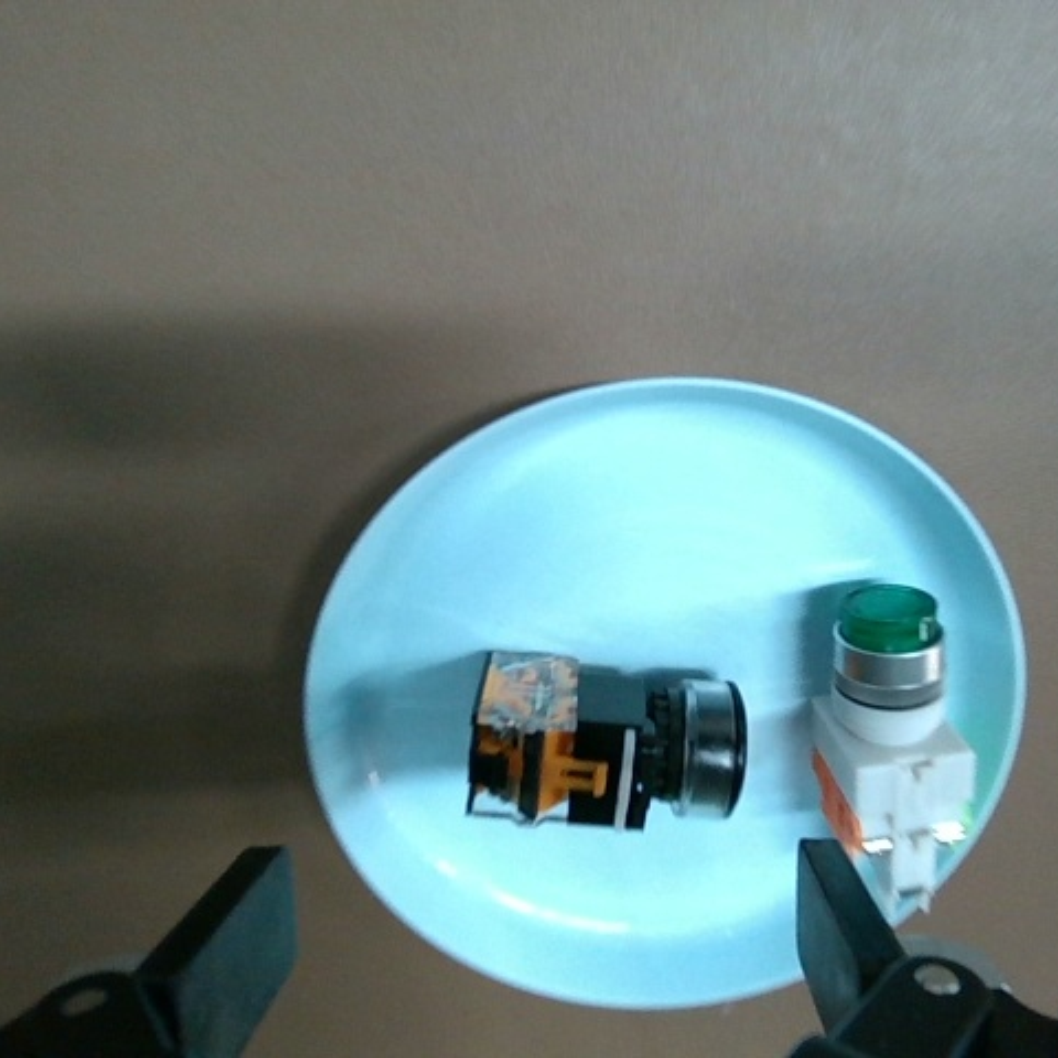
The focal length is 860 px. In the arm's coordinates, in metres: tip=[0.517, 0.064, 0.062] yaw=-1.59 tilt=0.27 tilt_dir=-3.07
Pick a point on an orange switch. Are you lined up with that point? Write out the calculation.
Orange switch: at (605, 752)
Going straight down, the gripper lands at: (555, 751)
Error right in the image ≈ 0.012 m
Error up in the image ≈ -0.002 m
Image right, in the arm's axes = (cos(yaw), sin(yaw)) = (cos(-1.59), sin(-1.59)) = (-0.019, -1.000)
Image up, in the arm's axes = (-sin(yaw), cos(yaw)) = (1.000, -0.019)
Move = error right * image right + error up * image up = 0.012 * (-0.019, -1.000) + (-0.002) * (1.000, -0.019) = (-0.002, -0.012) m
New position = tip + move = (0.517, 0.064) + (-0.002, -0.012) = (0.515, 0.052) m
Distance to move = sqrt((-0.002)^2 + (-0.012)^2) = 0.012 m
Lined up (within 0.02 m)? 0.012 < 0.02, so yes
